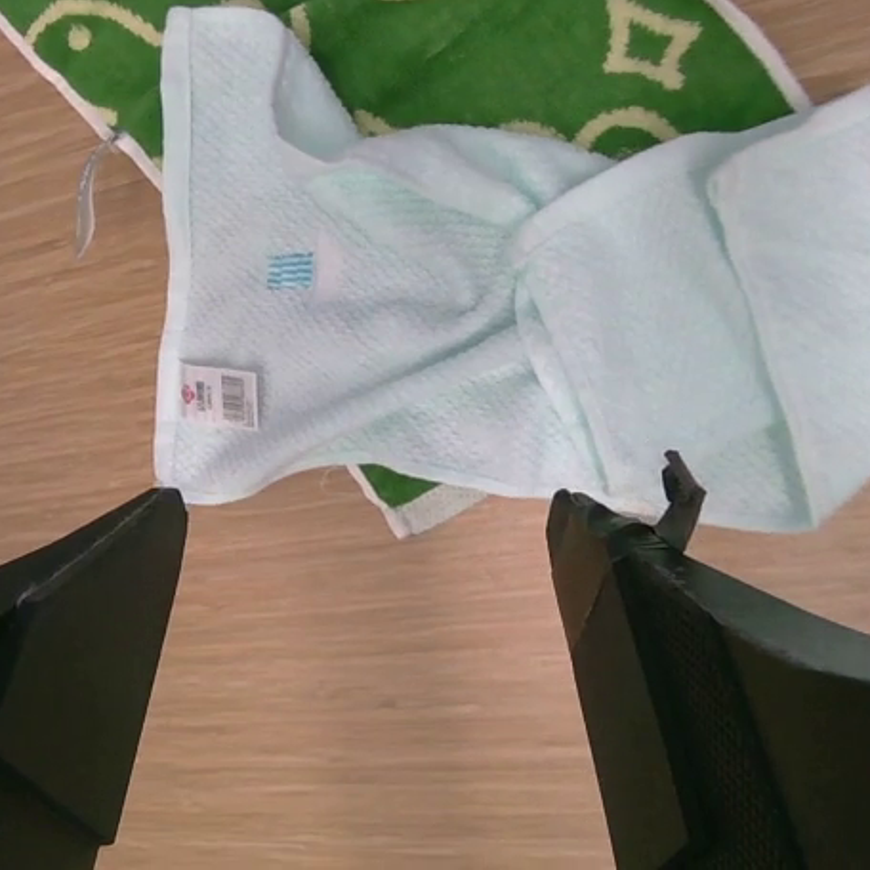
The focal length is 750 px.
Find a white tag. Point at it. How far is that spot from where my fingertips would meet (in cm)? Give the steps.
Where the fingertips would meet: pixel (362, 501), depth ≈ 14.9 cm
White tag: pixel (214, 393), depth ≈ 36.6 cm
Ahead = object depth − fingertip depth = 36.6 − 14.9 = 21.7 cm
Right of the fingertips ≈ -7.7 cm
Down from the fingertips ≈ -2.6 cm
Straight-line distance = √(ahead² + right² + down²) = √(21.7² + (-7.7)² + (-2.6)²) = 23.2 cm
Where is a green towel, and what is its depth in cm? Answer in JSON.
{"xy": [613, 54], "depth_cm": 30.0}
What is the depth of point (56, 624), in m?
0.090
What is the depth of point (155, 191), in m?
0.369
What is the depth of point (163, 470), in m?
0.383
